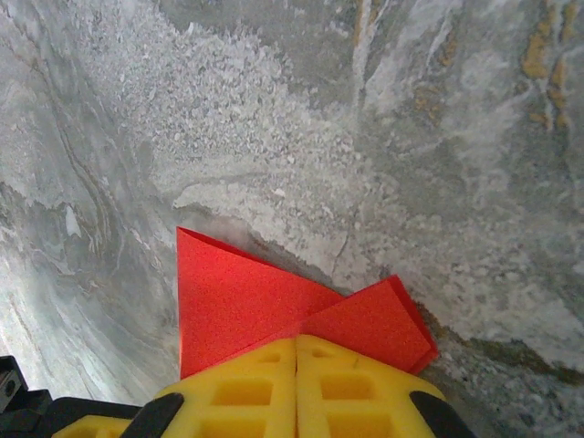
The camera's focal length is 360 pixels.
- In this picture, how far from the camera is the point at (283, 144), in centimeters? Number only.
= 8.9
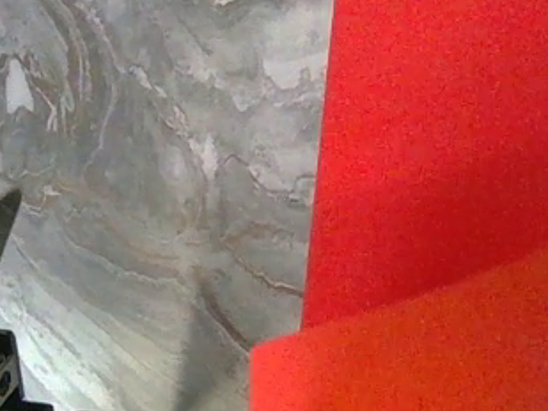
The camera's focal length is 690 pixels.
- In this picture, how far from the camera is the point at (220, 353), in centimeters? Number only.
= 15.9
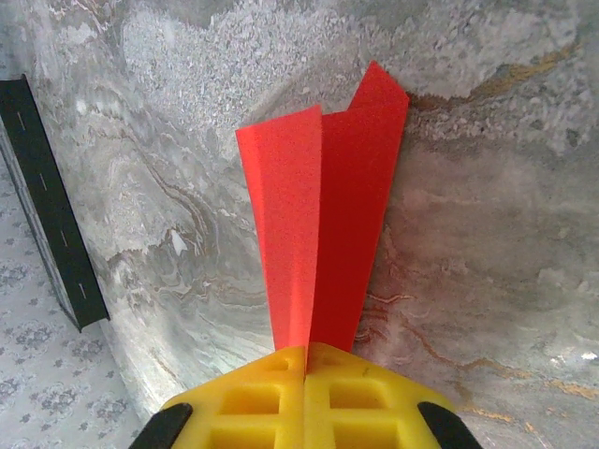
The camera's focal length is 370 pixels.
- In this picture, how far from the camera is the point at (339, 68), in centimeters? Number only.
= 10.7
